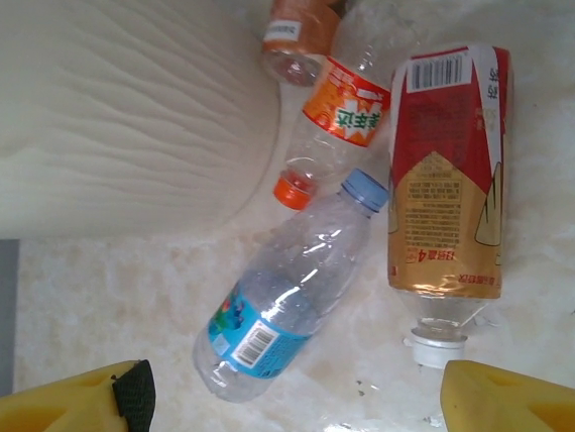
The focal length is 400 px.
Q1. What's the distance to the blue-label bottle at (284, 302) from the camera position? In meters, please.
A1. 0.273

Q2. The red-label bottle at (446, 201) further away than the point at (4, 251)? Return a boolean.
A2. False

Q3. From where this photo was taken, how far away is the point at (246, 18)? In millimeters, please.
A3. 391

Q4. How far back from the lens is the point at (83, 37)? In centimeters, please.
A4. 19.6

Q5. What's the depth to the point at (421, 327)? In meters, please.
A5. 0.238

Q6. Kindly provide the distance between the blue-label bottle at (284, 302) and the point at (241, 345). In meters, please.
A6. 0.044

